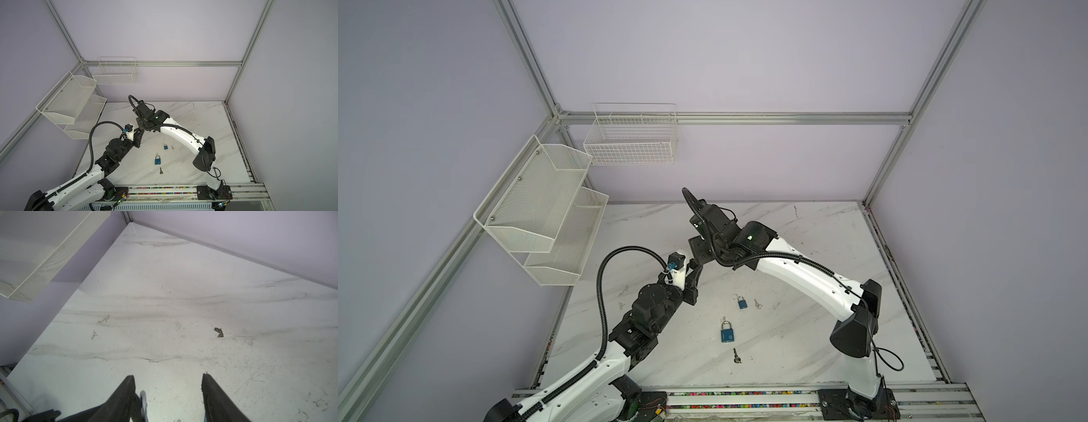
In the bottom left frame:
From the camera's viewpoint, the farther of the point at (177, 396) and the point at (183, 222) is the point at (183, 222).
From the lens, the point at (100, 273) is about 47 cm away.
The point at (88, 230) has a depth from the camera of 33 cm.
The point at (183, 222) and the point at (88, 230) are 33 cm apart.
